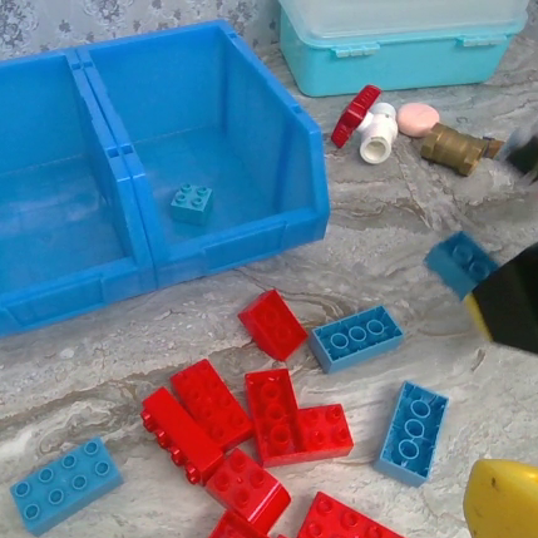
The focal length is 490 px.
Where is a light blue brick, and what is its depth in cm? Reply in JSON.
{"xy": [404, 460], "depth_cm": 32.0}
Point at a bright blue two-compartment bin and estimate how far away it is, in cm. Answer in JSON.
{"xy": [50, 159], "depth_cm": 51.8}
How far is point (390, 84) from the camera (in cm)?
60.4
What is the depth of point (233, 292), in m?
0.43
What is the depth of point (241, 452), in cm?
32.4
